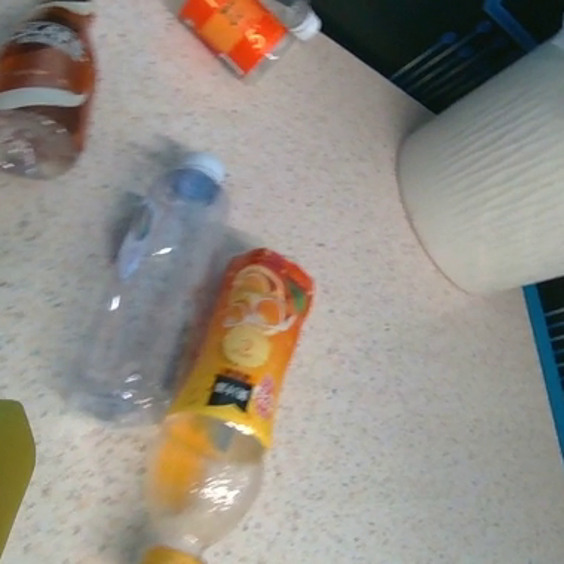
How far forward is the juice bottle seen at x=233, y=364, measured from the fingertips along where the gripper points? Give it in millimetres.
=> 189 mm.
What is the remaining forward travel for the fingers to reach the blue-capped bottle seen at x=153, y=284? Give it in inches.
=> 9.7 in.
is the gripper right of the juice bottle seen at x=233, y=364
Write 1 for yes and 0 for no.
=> 1
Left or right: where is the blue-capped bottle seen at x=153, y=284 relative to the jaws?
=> Left.
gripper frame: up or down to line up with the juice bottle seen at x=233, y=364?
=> Down.
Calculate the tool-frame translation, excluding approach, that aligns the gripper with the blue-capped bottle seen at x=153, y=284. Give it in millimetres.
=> Left 107 mm; down 134 mm.
